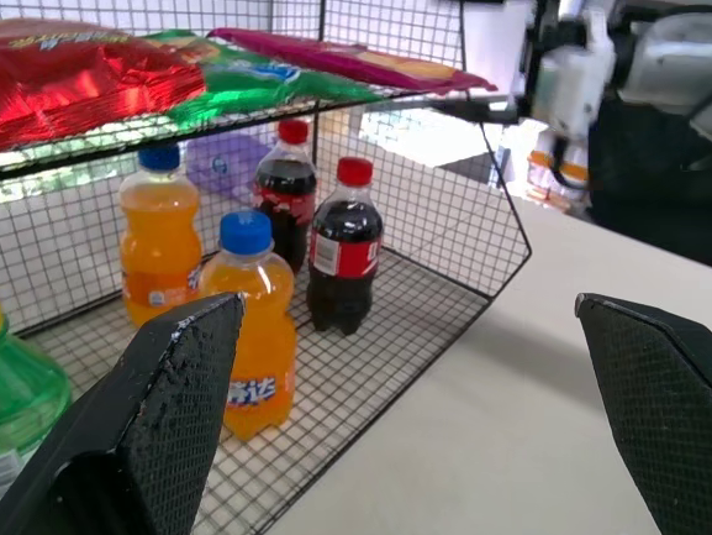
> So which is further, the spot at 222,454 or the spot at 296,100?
The spot at 222,454 is the more distant one.
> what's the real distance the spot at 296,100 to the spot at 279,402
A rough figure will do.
I get 0.19 m.
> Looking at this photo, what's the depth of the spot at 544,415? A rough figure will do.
0.37 m, roughly.
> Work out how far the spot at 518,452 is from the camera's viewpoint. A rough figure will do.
Roughly 0.34 m from the viewpoint.
